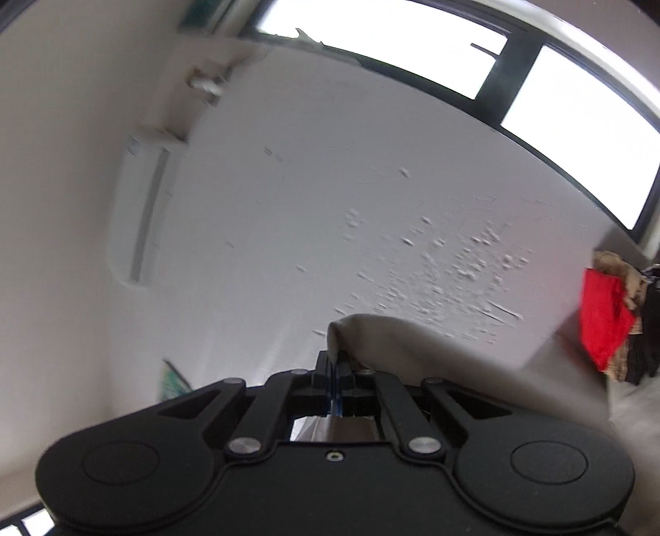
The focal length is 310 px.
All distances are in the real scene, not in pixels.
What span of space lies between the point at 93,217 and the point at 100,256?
0.942 ft

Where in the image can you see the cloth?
(392, 342)

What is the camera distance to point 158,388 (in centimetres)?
162.2

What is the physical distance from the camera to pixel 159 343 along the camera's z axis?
5.025 feet

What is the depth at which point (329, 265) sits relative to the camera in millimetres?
1028

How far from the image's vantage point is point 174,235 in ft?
4.490

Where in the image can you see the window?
(578, 136)

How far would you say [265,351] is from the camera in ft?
3.906

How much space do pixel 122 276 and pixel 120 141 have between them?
79.0cm

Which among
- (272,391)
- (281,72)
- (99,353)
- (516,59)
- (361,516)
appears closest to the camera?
(361,516)

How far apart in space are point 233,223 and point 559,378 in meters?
1.266

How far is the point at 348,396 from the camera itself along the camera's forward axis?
0.093 meters

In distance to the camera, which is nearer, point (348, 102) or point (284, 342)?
point (348, 102)

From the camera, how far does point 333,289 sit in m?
1.031

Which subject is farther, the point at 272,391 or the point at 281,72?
the point at 281,72

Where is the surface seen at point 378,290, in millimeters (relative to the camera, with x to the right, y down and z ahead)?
(123, 12, 965)

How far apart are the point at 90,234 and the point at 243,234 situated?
1.177 metres

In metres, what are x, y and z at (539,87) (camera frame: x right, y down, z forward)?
(0.645, -0.644, 0.667)

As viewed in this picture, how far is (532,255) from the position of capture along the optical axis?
29.36 inches
